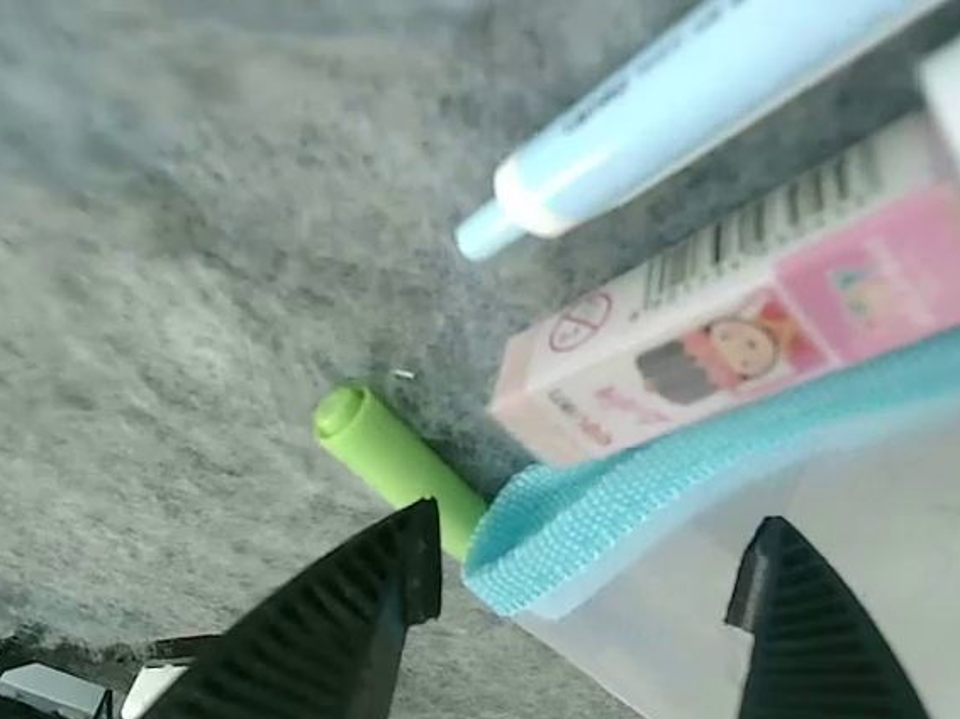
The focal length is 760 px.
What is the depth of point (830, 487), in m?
0.12
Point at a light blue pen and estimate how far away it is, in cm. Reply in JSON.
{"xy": [687, 94], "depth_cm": 7.4}
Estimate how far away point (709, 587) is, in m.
0.14
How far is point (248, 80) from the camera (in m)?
0.09
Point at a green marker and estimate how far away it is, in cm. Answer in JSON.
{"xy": [385, 455], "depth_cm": 12.0}
